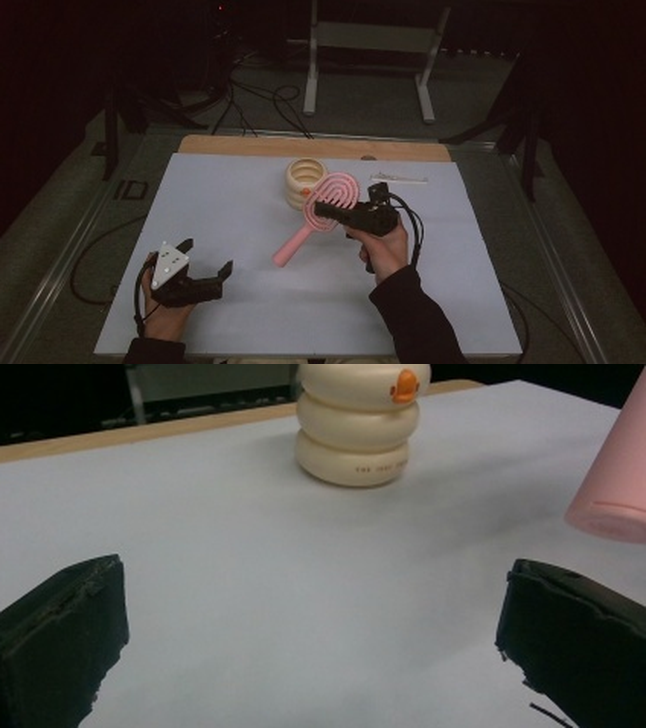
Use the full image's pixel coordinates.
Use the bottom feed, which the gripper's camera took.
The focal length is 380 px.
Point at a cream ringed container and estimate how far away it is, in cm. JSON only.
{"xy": [361, 415], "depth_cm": 28.3}
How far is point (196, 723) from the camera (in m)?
0.17
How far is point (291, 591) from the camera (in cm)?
22.9
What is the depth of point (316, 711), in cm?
17.1
